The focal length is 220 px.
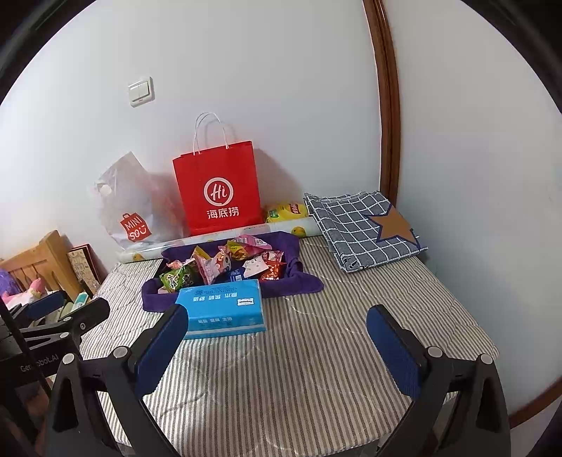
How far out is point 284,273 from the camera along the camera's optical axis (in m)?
0.468

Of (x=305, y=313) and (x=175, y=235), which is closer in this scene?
(x=305, y=313)

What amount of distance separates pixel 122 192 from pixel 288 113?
21.18 inches

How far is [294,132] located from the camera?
0.614 m

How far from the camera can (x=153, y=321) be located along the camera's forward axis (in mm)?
374

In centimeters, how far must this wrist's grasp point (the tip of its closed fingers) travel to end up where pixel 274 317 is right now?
26.7

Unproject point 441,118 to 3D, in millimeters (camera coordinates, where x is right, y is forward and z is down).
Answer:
(428, 371, -326)

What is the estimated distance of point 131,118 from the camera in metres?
0.495

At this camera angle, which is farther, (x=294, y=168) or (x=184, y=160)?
(x=294, y=168)

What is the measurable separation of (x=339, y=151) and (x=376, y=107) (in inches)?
8.82

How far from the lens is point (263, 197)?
0.719 metres

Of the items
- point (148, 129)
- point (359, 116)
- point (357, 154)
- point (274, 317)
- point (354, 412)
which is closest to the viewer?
point (354, 412)

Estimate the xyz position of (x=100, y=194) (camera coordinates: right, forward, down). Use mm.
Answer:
(-514, 457, -143)

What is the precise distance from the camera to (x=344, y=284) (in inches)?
17.07

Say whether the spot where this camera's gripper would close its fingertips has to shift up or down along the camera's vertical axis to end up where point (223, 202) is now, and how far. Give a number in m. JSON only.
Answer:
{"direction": "up", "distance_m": 0.154}

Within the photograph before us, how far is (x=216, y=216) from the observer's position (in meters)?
0.614

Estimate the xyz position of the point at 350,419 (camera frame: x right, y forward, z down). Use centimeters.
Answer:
(9.4, 19.8, 22.8)

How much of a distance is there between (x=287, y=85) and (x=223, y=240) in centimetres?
50.6

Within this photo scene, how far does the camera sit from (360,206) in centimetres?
63.6

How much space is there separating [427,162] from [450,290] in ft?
1.225

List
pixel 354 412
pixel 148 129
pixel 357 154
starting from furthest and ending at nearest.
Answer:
1. pixel 357 154
2. pixel 148 129
3. pixel 354 412

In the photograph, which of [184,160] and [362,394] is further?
[184,160]

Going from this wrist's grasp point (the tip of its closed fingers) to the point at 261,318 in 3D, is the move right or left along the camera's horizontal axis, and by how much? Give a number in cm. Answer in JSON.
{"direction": "left", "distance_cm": 2.8}

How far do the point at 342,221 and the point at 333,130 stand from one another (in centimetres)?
31.0

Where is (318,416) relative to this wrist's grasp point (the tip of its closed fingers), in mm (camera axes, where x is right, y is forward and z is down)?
(51, 82, 188)

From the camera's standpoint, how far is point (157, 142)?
55.9 centimetres

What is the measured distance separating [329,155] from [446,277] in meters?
0.534
